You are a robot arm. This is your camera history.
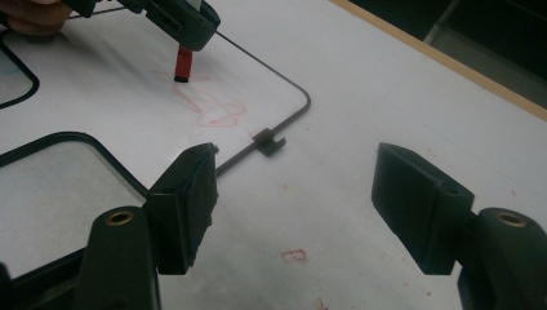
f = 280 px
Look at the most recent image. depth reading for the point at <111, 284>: 48 mm.
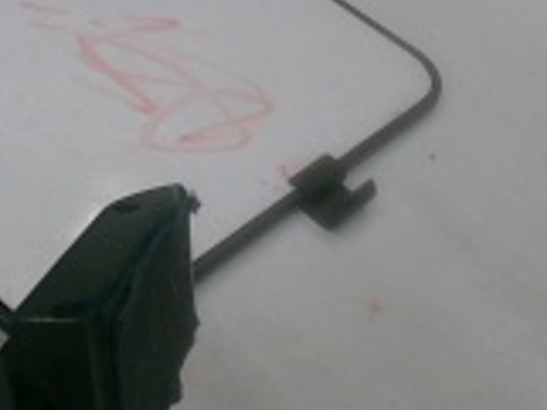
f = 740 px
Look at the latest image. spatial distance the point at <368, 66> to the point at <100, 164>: 98 mm.
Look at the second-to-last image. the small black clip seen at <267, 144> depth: 202 mm.
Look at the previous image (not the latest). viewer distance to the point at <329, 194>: 191 mm.
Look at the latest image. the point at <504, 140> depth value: 238 mm.
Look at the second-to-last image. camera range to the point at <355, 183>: 203 mm.
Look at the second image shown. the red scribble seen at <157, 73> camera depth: 224 mm.
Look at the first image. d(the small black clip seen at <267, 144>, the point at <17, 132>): 150 mm.
